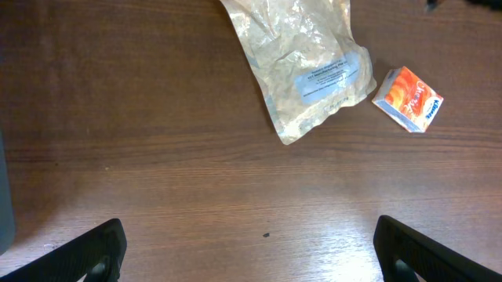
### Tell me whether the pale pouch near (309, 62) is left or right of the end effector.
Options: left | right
right

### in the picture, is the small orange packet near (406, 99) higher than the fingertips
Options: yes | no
yes

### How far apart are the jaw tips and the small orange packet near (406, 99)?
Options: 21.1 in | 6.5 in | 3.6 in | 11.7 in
11.7 in

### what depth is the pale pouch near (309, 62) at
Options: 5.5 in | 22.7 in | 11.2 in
11.2 in

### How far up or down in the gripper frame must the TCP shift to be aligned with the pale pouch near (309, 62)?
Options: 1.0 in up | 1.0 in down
1.0 in up

